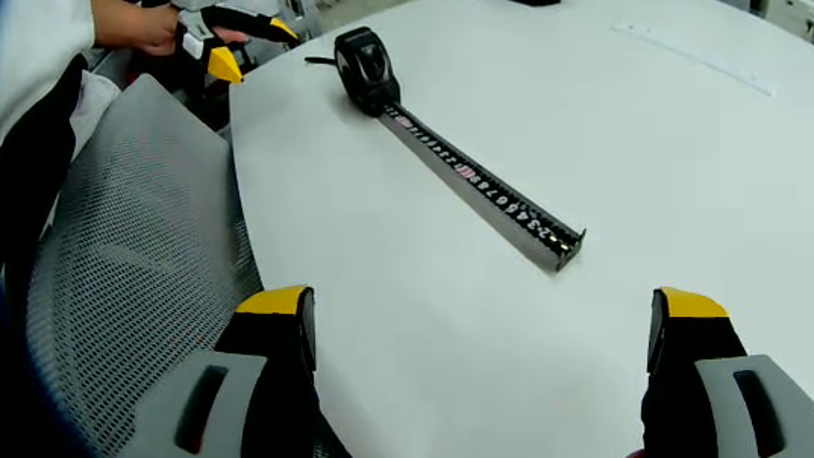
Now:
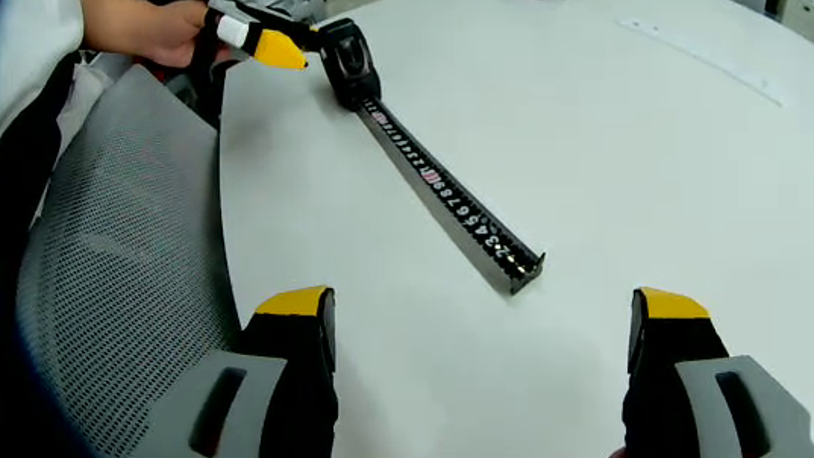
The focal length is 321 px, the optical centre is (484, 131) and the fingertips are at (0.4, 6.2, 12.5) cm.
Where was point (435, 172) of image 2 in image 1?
[469, 167]
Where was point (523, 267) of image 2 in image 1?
[566, 245]
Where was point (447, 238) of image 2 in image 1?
[487, 226]
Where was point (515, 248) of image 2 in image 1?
[556, 229]
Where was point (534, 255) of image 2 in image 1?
[575, 233]
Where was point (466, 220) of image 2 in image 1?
[506, 208]
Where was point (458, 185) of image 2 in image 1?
[494, 178]
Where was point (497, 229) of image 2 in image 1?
[537, 214]
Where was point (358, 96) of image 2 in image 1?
[378, 102]
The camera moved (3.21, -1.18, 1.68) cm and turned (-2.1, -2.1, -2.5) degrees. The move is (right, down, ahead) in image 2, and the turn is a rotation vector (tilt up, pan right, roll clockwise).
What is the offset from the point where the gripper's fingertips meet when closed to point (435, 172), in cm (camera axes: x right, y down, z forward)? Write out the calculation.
In image 1: (469, 167)
Lens distortion: small
Corrected for the turn = (469, 167) rotated by (2.1, 2.1, 2.5) degrees = (480, 155)
Parallax in x = 480 − 435 = 45 px
Pixels from centre = 480 − 484 = -4 px
Depth = (focal length × move right − pixels from centre × move ahead) / parallax = (321 × 3.21 − (-4) × 1.68) / 45 = (1030.41 − (-6.72)) / 45 = 1037.13 / 45 = 23.0 cm
Right of the camera = (x − centre x) × depth / focal length = (435 − 484) × 23.0 / 321 = -3.5 cm
Down from the camera = (y − centre y) × depth / focal length = (172 − 131) × 23.0 / 321 = 2.9 cm
Offset = (right, down, depth) − fingertips = (-3.5, 2.9, 23.0) − (0.4, 6.2, 12.5) = (-3.9, -3.3, 10.5) cm
Between the fingers? no
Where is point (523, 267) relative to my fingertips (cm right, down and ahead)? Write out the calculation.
In image 1: (566, 245)
Lens distortion: small
Corrected for the turn = (566, 245) rotated by (2.1, 2.1, 2.5) degrees = (573, 237)
Parallax in x = 573 − 523 = 50 px
Pixels from centre = 573 − 484 = 89 px
Depth = (focal length × move right − pixels from centre × move ahead) / parallax = (321 × 3.21 − 89 × 1.68) / 50 = (1030.41 − 149.52) / 50 = 880.89 / 50 = 17.6 cm
Right of the camera ≈ 2.3 cm
Down from the camera ≈ 8.0 cm
Offset = (right, down, depth) − fingertips = (2.3, 8.0, 17.6) − (0.4, 6.2, 12.5) = (1.9, 1.8, 5.1) cm
Between the fingers? no
